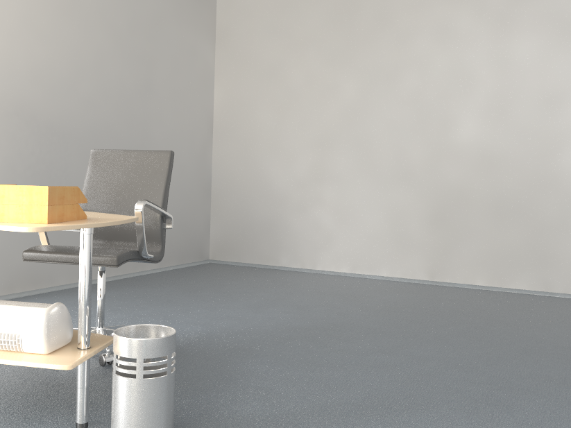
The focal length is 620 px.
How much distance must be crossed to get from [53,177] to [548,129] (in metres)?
4.14

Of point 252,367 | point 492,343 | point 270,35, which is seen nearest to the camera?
point 252,367

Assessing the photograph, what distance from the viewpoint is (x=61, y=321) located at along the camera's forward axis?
2113 millimetres

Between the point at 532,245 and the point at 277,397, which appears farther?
the point at 532,245

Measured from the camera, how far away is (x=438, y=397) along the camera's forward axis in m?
2.64

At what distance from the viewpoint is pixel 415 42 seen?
581cm

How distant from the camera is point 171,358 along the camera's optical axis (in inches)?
80.3

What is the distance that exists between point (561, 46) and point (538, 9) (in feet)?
1.27

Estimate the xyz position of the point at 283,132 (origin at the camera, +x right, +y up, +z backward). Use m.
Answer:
(-0.02, 0.86, -6.42)

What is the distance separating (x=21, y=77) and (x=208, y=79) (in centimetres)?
254

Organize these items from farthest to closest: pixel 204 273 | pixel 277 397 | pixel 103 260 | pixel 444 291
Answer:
pixel 204 273, pixel 444 291, pixel 103 260, pixel 277 397

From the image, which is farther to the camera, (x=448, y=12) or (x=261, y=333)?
(x=448, y=12)

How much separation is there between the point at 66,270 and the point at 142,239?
89.7 inches

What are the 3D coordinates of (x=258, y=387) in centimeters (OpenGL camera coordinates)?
(-12, -75, -267)

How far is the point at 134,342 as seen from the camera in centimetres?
197

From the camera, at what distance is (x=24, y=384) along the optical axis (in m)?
2.58

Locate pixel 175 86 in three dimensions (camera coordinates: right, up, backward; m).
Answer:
(-1.10, 1.28, -6.11)

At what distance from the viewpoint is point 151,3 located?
569 centimetres

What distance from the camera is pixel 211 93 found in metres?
6.71

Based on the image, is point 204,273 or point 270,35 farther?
point 270,35

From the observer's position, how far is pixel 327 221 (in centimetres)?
624

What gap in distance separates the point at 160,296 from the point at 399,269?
240cm

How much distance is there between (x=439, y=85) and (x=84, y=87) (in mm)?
3169
